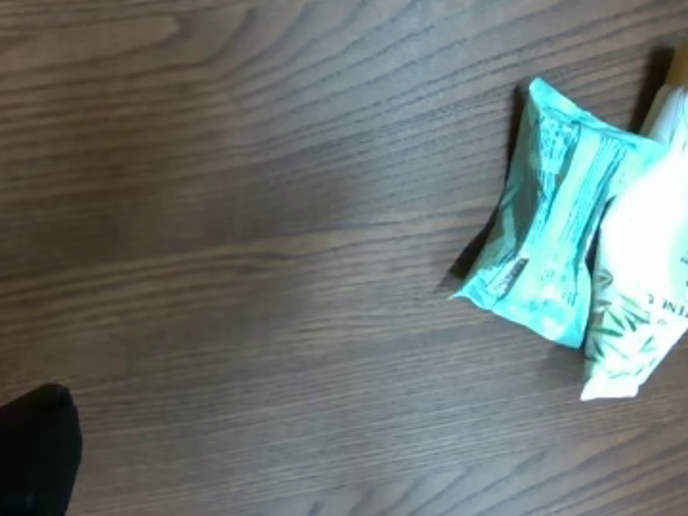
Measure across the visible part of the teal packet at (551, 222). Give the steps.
Real span ≈ 11.9 cm
Edges: (510, 320), (596, 118)
Apparent span = sqrt((596 - 510)^2 + (320 - 118)^2) = 220 px
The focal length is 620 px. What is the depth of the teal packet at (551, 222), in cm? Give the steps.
Depth = focal length * real span / apparent span = 620 * 11.9 / 220 = 33.5 cm
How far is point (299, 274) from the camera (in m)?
0.35
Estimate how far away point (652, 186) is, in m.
0.34
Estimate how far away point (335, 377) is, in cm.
36.1
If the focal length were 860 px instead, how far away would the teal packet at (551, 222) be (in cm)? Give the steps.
Depth = focal length * real span / apparent span = 860 * 11.9 / 220 = 46.5 cm
